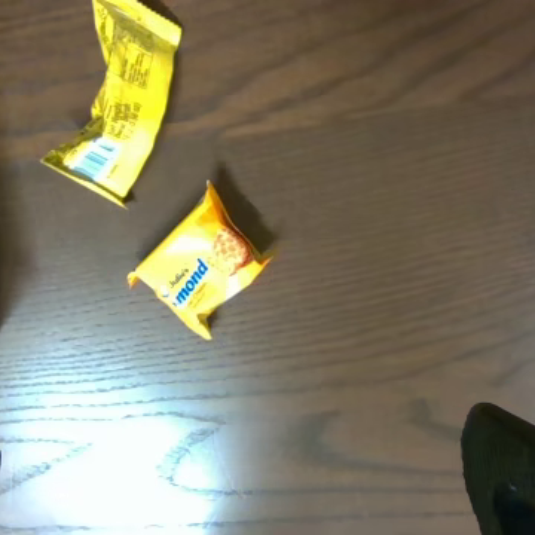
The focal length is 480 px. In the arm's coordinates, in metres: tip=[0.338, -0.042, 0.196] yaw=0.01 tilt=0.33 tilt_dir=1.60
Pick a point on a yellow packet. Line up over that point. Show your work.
Yellow packet: at (204, 265)
Spot straight below the gripper: (225, 295)
Gap right in the image ≈ -0.012 m
Gap up in the image ≈ 0.017 m
Image right, in the arm's axes = (cos(yaw), sin(yaw)) = (cos(0.01), sin(0.01)) = (1.000, 0.010)
Image up, in the arm's axes = (-sin(yaw), cos(yaw)) = (-0.010, 1.000)
Move = gap right × image right + gap up × image up = -0.012 × (1.000, 0.010) + 0.017 × (-0.010, 1.000) = (-0.012, 0.017) m
New position = tip + move = (0.338, -0.042) + (-0.012, 0.017) = (0.326, -0.025) m
Distance to move = √((-0.012)² + 0.017²) = 0.021 m
Lined up before moving (within 0.02 m)? 0.021 ≥ 0.02, so no
